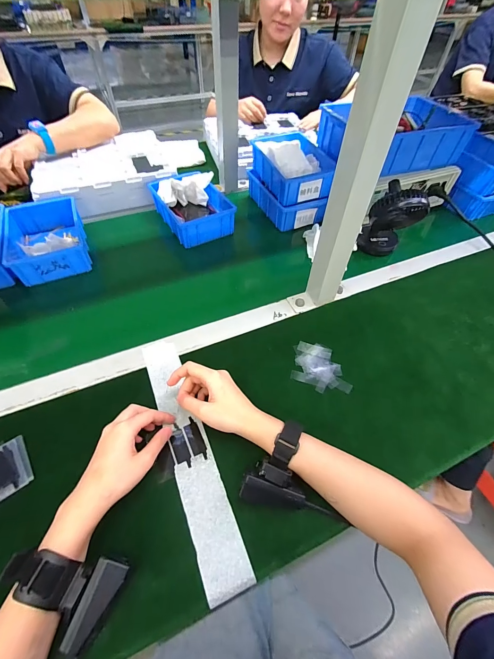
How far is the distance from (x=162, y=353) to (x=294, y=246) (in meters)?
0.415

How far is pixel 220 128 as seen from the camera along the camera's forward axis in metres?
0.681

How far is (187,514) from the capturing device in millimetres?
336

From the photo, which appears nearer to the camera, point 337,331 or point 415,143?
point 337,331

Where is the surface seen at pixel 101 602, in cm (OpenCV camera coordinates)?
(-13.0, 24.5, 26.6)

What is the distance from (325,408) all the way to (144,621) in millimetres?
300

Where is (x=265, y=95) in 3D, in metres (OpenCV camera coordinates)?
(0.066, -0.848, 1.073)

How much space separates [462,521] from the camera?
93.1 centimetres

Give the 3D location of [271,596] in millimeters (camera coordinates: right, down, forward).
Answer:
(36, 394, 438)

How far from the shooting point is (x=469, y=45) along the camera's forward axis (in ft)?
4.245

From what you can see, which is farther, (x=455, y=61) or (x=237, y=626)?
(x=455, y=61)

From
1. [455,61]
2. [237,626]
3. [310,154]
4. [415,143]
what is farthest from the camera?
[455,61]

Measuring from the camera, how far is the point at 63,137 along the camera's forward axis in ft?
2.384

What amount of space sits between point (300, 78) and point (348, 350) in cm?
106.2

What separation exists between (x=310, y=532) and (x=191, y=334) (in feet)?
1.027

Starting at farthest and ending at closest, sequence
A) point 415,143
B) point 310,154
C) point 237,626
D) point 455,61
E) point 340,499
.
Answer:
point 455,61, point 310,154, point 415,143, point 237,626, point 340,499

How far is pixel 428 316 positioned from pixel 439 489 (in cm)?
72.6

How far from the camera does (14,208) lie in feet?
2.004

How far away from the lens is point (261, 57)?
1030 millimetres

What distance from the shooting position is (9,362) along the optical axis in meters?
0.580

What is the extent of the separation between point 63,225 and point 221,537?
27.13 inches

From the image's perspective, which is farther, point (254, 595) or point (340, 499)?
point (254, 595)

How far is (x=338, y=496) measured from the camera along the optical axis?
0.316 m
